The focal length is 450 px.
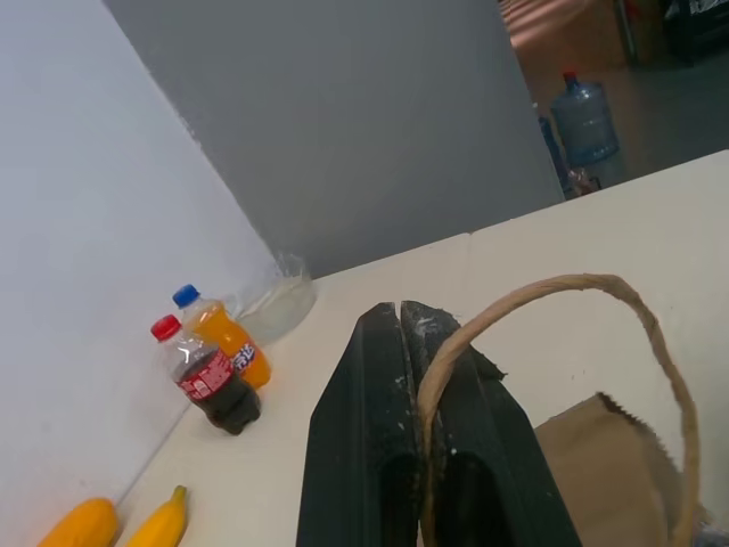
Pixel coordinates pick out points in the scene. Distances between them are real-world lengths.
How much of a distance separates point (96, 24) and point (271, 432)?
0.65 meters

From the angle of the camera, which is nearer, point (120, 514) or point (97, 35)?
point (120, 514)

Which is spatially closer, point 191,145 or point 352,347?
point 352,347

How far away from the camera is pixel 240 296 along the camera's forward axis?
77.7cm

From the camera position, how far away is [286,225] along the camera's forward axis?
2.744 feet

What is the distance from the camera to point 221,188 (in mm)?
804

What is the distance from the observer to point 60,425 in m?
0.49

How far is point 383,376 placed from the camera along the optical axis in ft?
0.21

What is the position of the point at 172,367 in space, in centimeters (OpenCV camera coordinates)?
(-20.5, 9.7, 48.2)

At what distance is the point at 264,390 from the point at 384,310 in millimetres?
516

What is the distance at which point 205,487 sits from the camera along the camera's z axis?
469 mm

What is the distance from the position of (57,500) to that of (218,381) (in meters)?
0.21

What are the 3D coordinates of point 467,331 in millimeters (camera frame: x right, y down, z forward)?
(16, 8, 70)

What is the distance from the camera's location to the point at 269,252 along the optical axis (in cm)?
86.5

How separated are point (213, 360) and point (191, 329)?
55mm

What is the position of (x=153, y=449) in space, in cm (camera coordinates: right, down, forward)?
(-27.1, 22.2, 57.4)

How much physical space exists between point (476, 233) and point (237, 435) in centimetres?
40.9

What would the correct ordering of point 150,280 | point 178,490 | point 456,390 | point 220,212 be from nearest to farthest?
1. point 456,390
2. point 178,490
3. point 150,280
4. point 220,212

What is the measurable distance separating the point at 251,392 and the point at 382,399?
49.5 centimetres

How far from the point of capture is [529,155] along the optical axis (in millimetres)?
945

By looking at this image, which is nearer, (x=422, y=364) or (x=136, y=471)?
(x=422, y=364)

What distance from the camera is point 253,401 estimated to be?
20.58 inches

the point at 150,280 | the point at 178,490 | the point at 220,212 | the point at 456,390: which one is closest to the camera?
the point at 456,390
